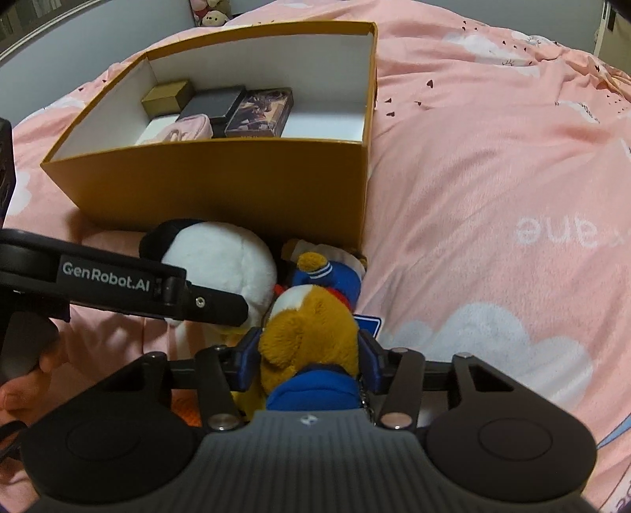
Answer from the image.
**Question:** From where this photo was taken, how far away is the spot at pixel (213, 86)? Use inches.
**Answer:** 12.8in

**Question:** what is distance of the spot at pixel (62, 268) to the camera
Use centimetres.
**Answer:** 8.4cm

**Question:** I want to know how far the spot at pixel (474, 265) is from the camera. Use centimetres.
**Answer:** 12.4cm

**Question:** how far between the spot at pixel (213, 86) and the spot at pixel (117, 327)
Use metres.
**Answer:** 0.314m

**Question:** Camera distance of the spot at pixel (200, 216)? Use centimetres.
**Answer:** 21.6cm

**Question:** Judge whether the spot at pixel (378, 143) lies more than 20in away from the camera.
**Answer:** No

